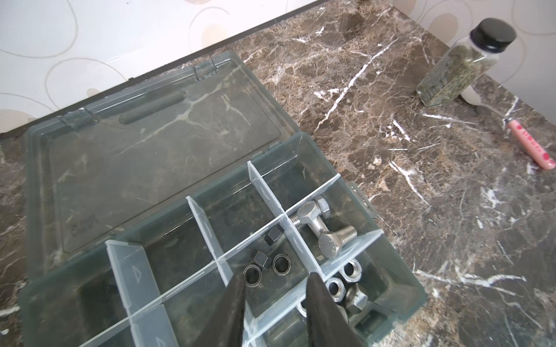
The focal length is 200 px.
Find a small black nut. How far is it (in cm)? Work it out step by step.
Position in the image: (261, 259)
Edges: (252, 253), (269, 265)
Size in the image = √((269 - 252)² + (265 - 253)²) = 21 px
Physical size ≈ 2.3 cm
Depth = focal length · physical size / size in the image = 200 · 2.3 / 21 = 21.9 cm
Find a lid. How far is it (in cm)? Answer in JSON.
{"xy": [118, 158], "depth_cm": 26.1}
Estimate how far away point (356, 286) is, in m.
0.202
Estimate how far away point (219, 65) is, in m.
0.329
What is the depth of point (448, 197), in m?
0.268
